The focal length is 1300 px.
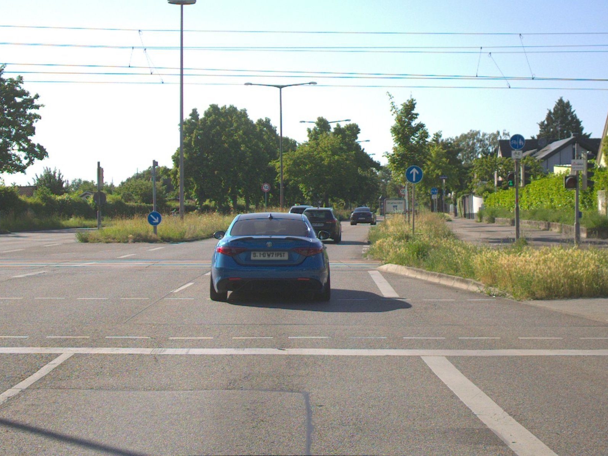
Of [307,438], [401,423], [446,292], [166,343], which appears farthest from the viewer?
[446,292]

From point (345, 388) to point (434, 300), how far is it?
32.6ft

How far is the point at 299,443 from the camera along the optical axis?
819 cm

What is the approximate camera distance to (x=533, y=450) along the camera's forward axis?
8165 mm

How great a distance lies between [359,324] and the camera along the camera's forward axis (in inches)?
642

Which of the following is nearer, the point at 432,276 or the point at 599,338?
the point at 599,338

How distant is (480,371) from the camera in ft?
39.7

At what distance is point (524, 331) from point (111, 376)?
239 inches

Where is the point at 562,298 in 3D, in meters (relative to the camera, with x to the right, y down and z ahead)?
(4.14, 1.13, 20.97)

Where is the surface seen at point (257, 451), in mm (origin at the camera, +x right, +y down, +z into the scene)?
(-282, 1343, 7868)

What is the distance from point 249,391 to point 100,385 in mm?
1275

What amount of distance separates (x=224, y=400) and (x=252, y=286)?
365 inches

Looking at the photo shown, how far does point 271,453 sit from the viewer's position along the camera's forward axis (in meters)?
7.87

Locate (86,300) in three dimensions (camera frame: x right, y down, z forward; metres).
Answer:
(-3.33, 1.10, 19.89)

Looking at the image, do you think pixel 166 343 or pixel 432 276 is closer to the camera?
pixel 166 343

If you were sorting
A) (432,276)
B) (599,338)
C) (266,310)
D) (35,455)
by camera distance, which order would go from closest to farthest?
1. (35,455)
2. (599,338)
3. (266,310)
4. (432,276)

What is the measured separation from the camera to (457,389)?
428 inches

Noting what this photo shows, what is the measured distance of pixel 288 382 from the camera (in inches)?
436

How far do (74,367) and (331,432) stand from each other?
4.04 m

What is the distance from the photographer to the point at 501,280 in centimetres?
2316

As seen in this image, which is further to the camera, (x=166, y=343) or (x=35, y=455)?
(x=166, y=343)

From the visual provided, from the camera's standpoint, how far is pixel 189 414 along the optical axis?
9252 mm

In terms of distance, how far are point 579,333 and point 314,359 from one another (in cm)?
410
